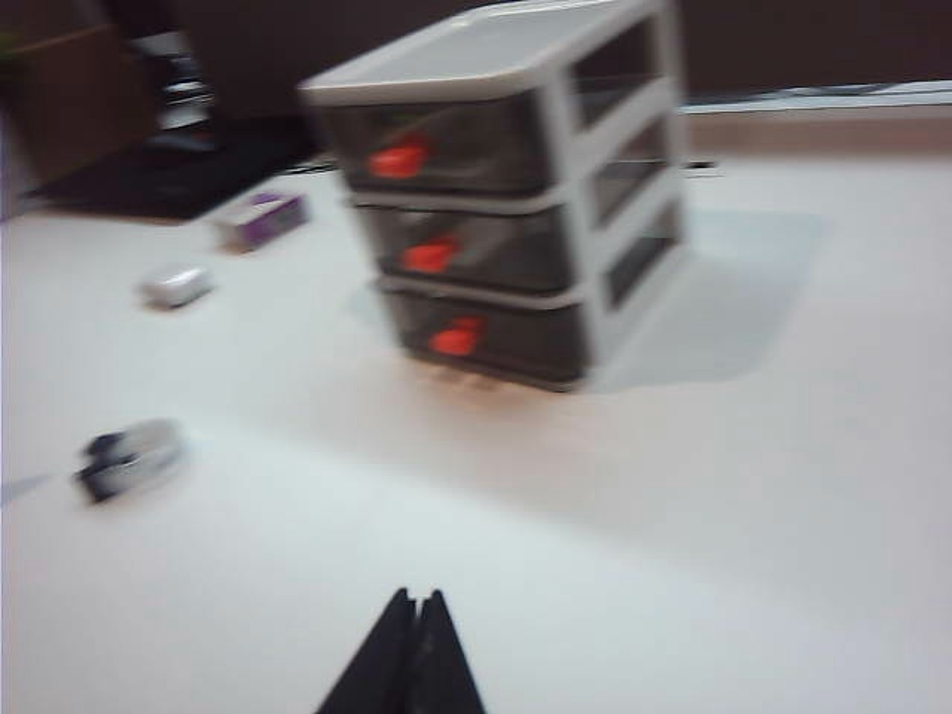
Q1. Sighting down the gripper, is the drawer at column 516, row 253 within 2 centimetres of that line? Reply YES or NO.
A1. NO

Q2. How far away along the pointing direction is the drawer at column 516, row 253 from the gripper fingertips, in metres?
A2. approx. 0.228 metres

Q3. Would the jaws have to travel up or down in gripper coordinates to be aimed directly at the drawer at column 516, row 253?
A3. down

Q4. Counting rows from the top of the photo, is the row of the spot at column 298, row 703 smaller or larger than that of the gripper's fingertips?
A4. larger

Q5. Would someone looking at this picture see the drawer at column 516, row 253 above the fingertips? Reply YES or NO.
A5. YES

